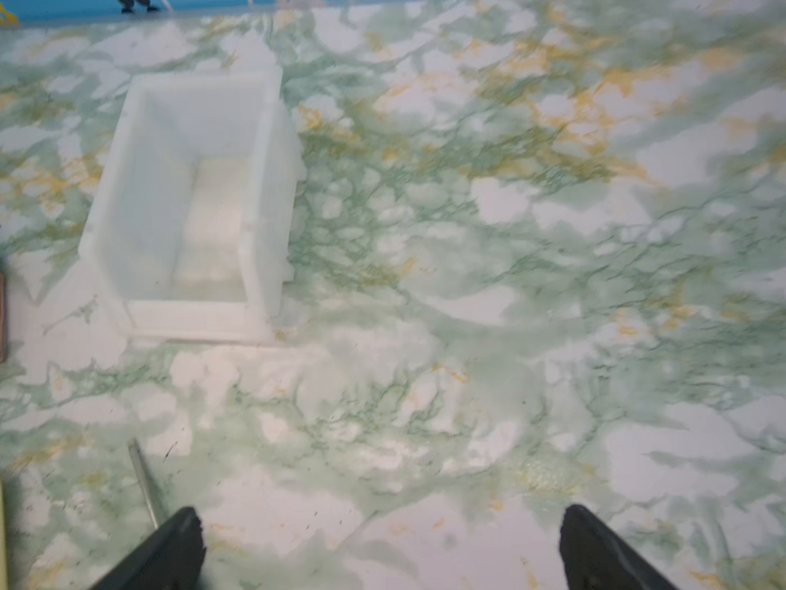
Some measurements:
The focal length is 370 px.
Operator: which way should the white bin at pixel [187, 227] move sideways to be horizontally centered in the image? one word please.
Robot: Right
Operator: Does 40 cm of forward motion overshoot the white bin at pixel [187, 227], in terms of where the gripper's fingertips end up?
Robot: Yes
